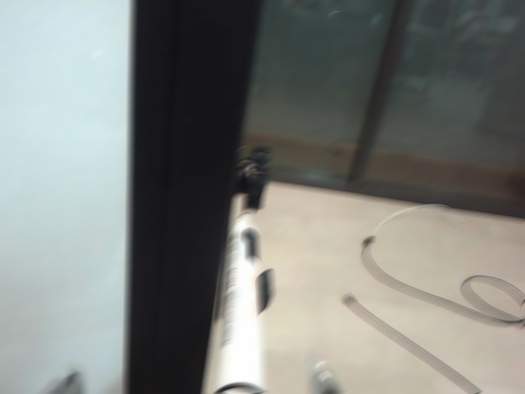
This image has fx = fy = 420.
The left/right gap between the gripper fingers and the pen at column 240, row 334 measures 0.9 centimetres to the right.
